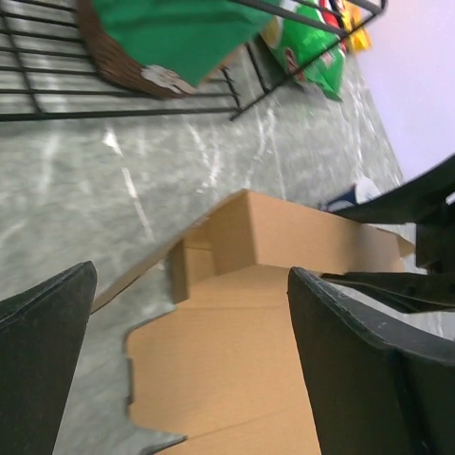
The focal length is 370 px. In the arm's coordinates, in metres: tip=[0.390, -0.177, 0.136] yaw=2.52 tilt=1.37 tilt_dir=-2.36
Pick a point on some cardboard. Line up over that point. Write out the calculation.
Cardboard: pixel (219, 376)
Going straight down, the gripper lands at: (75, 317)
Gap right in the picture ≈ 0.124 m
Gap up in the picture ≈ -0.029 m
Picture right, in the arm's axes = (cos(yaw), sin(yaw)) = (cos(2.52), sin(2.52)) = (-0.813, 0.582)
Picture up, in the arm's axes = (-sin(yaw), cos(yaw)) = (-0.582, -0.813)
Move = gap right * picture right + gap up * picture up = 0.124 * (-0.813, 0.582) + (-0.029) * (-0.582, -0.813) = (-0.084, 0.096) m
Target = tip + move = (0.390, -0.177) + (-0.084, 0.096) = (0.306, -0.081) m
Length of the move = sqrt((-0.084)^2 + 0.096^2) = 0.128 m
Lined up before the move (within 0.02 m)? 0.128 >= 0.02, so no
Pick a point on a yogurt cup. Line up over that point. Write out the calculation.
Yogurt cup: pixel (364, 190)
Going straight down, the gripper lands at: (75, 317)
Gap right in the picture ≈ 0.278 m
Gap up in the picture ≈ 0.170 m
Picture right, in the arm's axes = (cos(yaw), sin(yaw)) = (cos(2.52), sin(2.52)) = (-0.813, 0.582)
Picture up, in the arm's axes = (-sin(yaw), cos(yaw)) = (-0.582, -0.813)
Move = gap right * picture right + gap up * picture up = 0.278 * (-0.813, 0.582) + 0.170 * (-0.582, -0.813) = (-0.325, 0.024) m
Target = tip + move = (0.390, -0.177) + (-0.325, 0.024) = (0.065, -0.153) m
Length of the move = sqrt((-0.325)^2 + 0.024^2) = 0.326 m
Lined up before the move (within 0.02 m)? 0.326 >= 0.02, so no
